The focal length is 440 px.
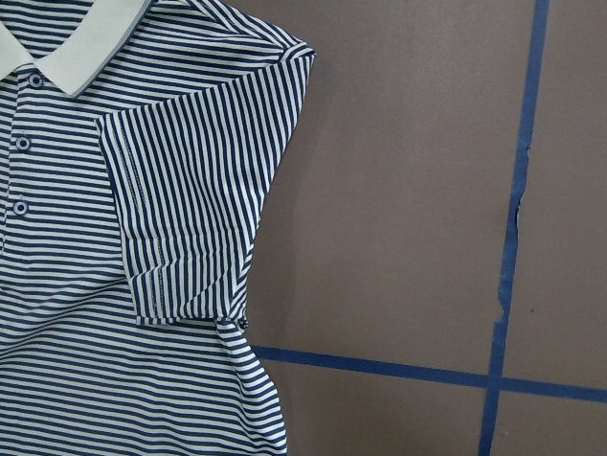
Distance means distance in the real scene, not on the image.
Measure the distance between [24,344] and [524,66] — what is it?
43.2 cm

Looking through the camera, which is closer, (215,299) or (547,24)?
(215,299)

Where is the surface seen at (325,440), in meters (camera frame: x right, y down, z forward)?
(0.017, 0.161, 0.336)

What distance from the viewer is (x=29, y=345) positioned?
1.109 feet

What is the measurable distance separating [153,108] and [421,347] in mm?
271

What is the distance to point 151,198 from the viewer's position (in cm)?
33.5

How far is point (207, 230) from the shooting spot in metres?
0.33

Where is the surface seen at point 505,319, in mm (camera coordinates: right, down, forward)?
(151, 68, 329)

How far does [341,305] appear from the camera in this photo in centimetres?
33.5

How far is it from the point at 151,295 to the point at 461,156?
0.25 meters

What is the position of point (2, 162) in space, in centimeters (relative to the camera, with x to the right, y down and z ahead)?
(-23.5, -5.1, 34.4)

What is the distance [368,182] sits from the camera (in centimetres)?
33.5

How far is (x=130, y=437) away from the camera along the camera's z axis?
33.5 cm

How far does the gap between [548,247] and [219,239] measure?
0.24 meters

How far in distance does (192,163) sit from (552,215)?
0.887 feet

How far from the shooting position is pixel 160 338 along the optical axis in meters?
0.33

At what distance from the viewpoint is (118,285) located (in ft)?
1.10

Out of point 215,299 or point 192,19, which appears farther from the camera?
point 192,19

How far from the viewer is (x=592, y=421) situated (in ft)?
1.07

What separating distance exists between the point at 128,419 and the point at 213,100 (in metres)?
0.25

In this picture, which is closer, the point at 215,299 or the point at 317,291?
the point at 215,299
